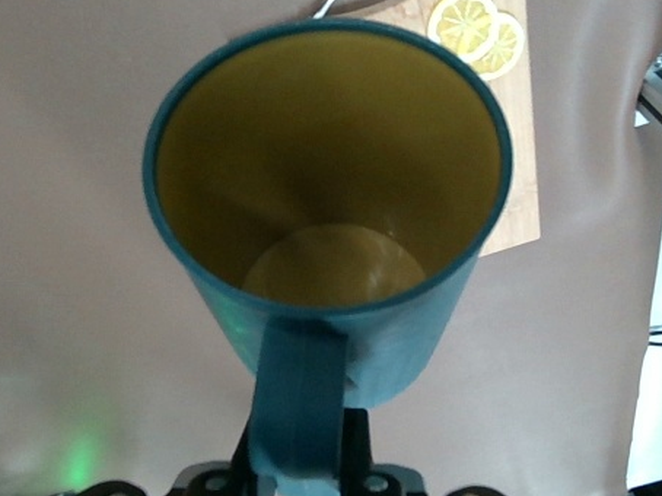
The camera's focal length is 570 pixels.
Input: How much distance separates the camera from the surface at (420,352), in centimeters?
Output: 14.8 cm.
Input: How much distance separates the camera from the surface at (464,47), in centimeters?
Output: 47.0 cm.
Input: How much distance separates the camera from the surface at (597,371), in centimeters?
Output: 93.0 cm.
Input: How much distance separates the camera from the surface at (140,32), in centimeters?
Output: 44.9 cm.
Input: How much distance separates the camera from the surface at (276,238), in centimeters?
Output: 20.6 cm.
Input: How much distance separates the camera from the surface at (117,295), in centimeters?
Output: 65.1 cm.
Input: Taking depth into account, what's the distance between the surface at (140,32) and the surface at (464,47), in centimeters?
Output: 26.3 cm.
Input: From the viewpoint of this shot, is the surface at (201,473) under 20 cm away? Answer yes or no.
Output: Yes.
